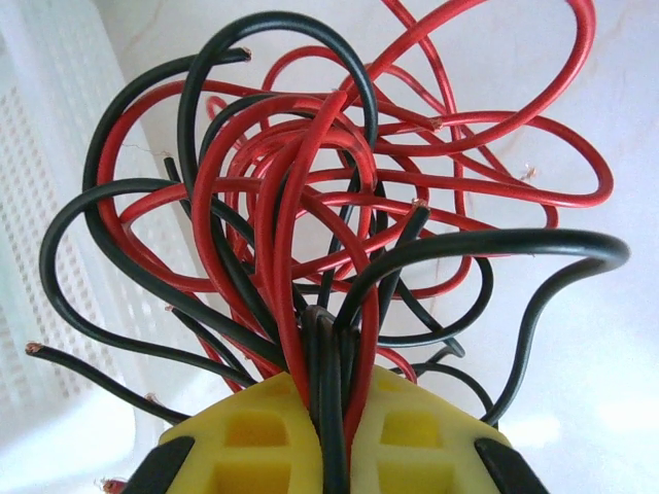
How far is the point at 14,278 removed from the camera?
345 millimetres

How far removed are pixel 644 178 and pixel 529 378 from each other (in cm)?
11.0

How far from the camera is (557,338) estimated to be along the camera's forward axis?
0.201 metres

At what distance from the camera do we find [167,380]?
0.976 feet

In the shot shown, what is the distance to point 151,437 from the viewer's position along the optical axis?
309 mm

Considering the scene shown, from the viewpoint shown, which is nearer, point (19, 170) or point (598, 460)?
point (598, 460)

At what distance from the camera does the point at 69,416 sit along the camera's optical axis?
34.1 cm

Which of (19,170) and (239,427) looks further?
(19,170)

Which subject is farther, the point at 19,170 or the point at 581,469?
the point at 19,170

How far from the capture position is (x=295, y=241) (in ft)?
0.828

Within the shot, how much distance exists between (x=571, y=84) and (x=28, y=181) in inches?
15.45

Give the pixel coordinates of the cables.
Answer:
(340,206)

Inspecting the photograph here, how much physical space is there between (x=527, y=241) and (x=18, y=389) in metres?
0.405

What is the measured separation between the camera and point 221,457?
5.9cm

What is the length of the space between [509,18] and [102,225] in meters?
0.207

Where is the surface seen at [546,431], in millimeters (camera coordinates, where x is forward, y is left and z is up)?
(206, -112, -95)

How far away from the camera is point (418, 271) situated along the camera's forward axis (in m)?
0.225

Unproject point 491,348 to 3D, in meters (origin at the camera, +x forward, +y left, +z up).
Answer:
(0.213, -0.087, -0.054)
